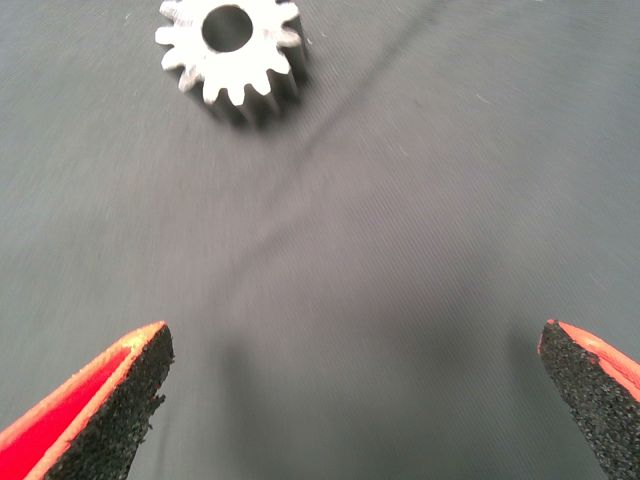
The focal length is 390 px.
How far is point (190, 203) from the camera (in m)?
0.124
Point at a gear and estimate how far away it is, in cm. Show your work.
Position in the image: (247, 49)
Edges: (162, 61), (304, 61)
Apparent size = 304 - 162 = 142 px
Actual size ~ 4.2 cm
Distance from the camera = focal length * actual size / apparent size = 390 * 4.2 / 142 = 11.5 cm
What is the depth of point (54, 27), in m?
0.125
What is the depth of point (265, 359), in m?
0.124
